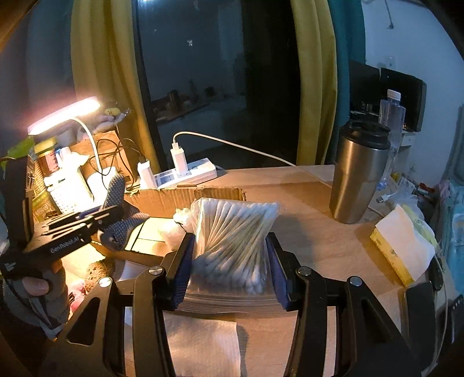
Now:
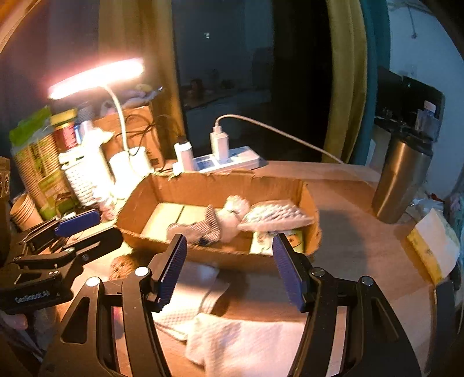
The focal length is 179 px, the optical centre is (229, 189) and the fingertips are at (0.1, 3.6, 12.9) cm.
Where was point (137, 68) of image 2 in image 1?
[94, 105]
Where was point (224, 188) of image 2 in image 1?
[175, 201]
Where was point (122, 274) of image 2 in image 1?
[93, 276]
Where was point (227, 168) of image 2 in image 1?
[184, 181]
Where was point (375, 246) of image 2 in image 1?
[330, 248]
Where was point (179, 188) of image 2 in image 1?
[140, 203]
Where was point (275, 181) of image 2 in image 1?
[216, 192]
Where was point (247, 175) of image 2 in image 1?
[191, 189]
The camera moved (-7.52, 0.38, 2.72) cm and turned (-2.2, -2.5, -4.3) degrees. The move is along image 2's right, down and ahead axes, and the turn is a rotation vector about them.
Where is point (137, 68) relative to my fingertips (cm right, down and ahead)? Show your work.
Same point in image 1: (94, 105)
Lens distortion: too large to triangulate
Depth by eye ≈ 18.5 cm
Right of the camera ≈ -13.1 cm
Down from the camera ≈ -17.1 cm
From the fingertips = (right, down, depth) - fingertips = (-13.1, -17.1, 18.5) - (0.1, 3.6, 12.9) = (-13.2, -20.7, 5.6) cm
Between the fingers? no
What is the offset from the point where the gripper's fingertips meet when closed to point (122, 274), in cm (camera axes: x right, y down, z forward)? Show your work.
Same point in image 1: (93, 276)
Lens distortion: too large to triangulate
Depth by eye ≈ 18.1 cm
Right of the camera ≈ -13.9 cm
Down from the camera ≈ 10.9 cm
From the fingertips = (right, down, depth) - fingertips = (-13.9, 10.9, 18.1) - (0.1, 3.6, 12.9) = (-14.0, 7.3, 5.2) cm
Between the fingers? no
